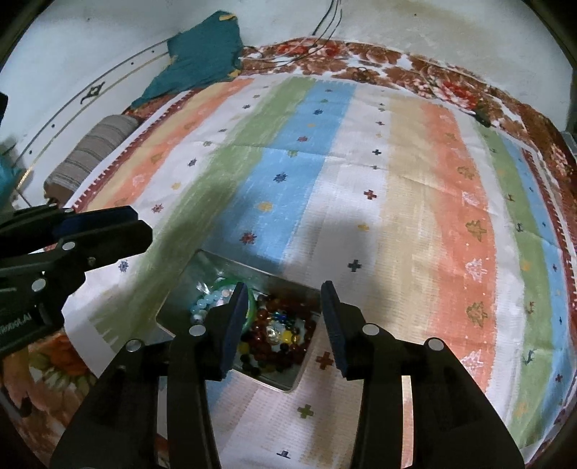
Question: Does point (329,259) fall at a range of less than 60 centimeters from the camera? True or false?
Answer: true

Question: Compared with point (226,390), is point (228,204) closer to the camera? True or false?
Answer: false

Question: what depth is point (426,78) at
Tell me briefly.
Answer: In camera coordinates, point (426,78) has a depth of 51.5 centimeters.

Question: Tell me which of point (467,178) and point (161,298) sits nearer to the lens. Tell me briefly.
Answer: The nearer to the camera, of point (467,178) and point (161,298), is point (161,298).

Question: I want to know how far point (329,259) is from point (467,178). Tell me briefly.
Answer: The real-world distance between point (329,259) and point (467,178) is approximately 32.4 centimeters.

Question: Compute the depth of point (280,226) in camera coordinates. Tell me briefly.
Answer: From the viewpoint of this photo, point (280,226) is 29.7 centimeters away.

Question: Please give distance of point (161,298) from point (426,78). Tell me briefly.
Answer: Between point (161,298) and point (426,78), the distance is 94.7 centimeters.

